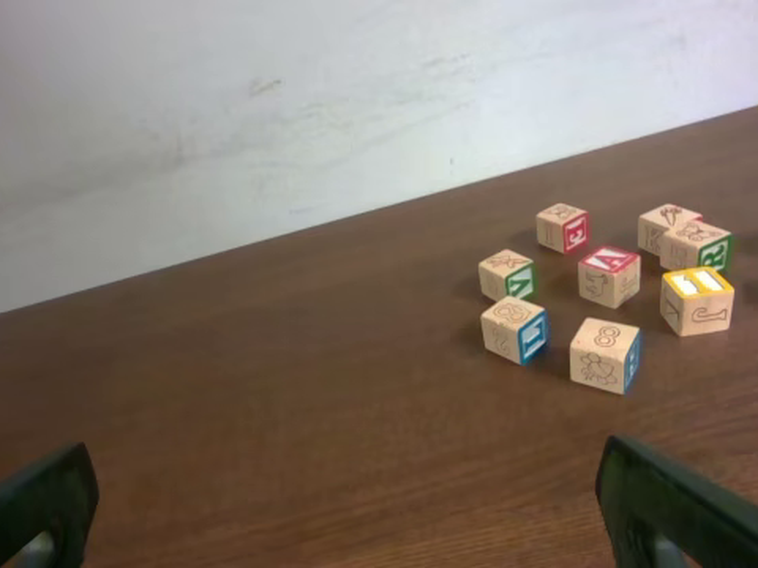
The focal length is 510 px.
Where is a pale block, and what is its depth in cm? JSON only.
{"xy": [607, 341], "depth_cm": 29.8}
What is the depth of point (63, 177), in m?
0.568
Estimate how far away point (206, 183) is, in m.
0.588
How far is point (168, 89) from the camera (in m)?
0.535
